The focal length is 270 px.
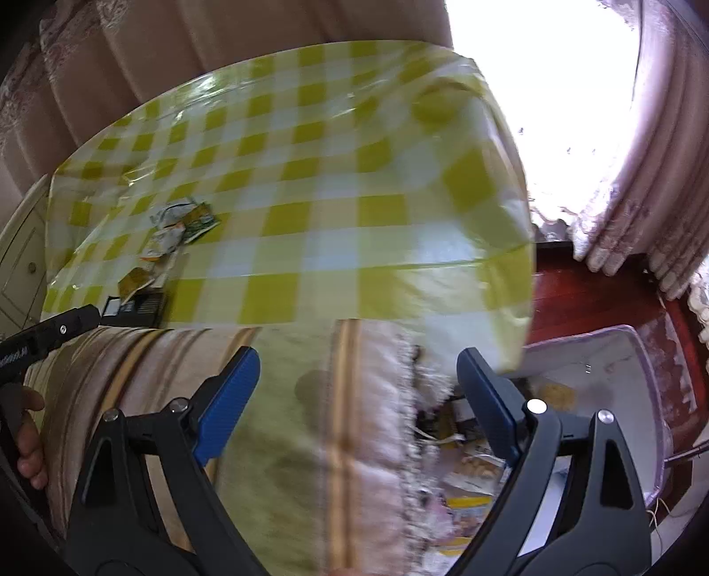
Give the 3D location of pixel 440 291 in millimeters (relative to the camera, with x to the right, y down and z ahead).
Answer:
(73, 12, 236)

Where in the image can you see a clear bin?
(638, 355)

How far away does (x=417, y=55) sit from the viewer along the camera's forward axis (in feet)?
1.047

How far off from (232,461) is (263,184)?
354 millimetres

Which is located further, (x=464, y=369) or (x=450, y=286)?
(x=450, y=286)

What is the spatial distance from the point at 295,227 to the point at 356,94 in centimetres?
29.6

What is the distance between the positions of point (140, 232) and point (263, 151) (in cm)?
25.7

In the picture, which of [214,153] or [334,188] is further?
[214,153]

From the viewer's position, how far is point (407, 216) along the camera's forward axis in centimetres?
29.6

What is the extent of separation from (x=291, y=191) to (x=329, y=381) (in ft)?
0.910

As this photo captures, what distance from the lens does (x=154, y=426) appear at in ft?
0.184

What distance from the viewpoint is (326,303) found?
240mm

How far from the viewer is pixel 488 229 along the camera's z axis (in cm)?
24.6

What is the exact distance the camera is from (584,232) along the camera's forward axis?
78.5 centimetres

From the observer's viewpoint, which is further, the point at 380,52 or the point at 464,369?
the point at 380,52

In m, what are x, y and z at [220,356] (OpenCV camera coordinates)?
(-0.083, 0.048, 0.145)

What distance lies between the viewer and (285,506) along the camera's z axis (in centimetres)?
9.3

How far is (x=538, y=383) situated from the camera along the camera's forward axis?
11.44 inches
